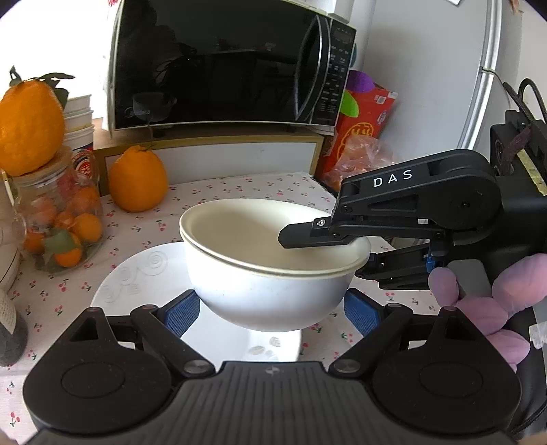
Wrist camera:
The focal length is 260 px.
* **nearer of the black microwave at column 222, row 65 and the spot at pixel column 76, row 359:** the spot at pixel column 76, row 359
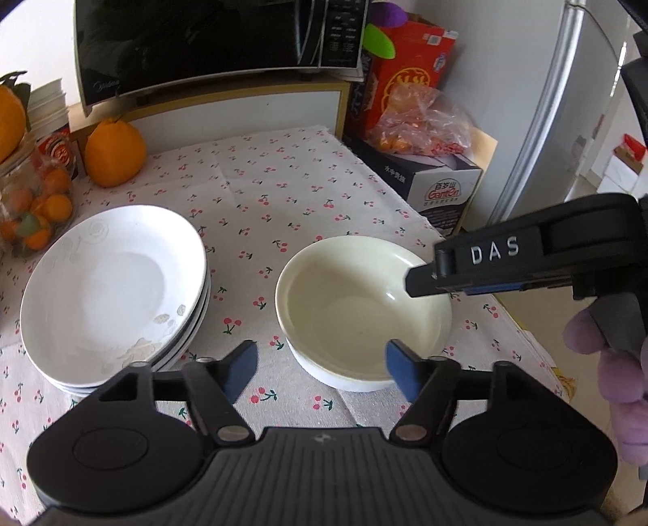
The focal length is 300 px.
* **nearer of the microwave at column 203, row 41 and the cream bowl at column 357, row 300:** the cream bowl
